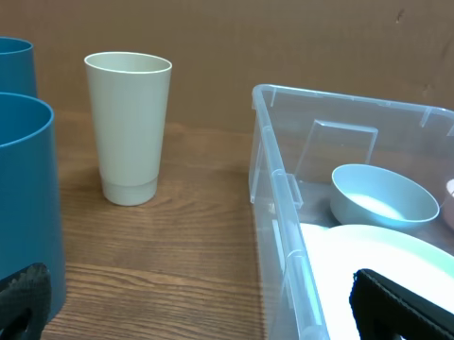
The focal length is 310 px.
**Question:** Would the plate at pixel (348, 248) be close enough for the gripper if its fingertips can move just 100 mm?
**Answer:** No.

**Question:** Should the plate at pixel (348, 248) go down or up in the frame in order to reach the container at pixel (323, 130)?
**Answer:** Up.

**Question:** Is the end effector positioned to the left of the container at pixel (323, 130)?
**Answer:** Yes.

